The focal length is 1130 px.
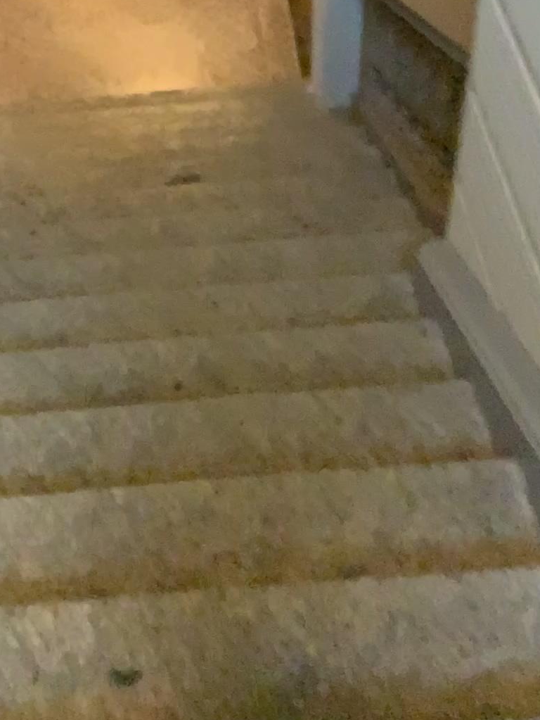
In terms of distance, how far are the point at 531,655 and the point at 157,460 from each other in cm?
97

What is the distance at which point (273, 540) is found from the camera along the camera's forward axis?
2352 mm

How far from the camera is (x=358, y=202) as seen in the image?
4282mm

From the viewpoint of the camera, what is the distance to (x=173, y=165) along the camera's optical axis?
188 inches

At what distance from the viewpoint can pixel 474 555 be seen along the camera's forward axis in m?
2.25

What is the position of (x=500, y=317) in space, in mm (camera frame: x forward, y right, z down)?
(2759, 551, -103)

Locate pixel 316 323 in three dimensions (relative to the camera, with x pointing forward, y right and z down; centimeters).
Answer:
(329, 13, -11)

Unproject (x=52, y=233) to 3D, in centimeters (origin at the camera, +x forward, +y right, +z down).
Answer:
(405, -79, -46)

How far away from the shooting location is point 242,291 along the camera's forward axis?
11.6 ft

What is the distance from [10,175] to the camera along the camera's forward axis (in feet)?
15.5

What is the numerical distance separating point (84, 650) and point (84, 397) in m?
1.00

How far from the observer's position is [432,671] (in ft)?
6.59

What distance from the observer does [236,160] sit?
15.8ft

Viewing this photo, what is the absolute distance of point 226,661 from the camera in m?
2.02
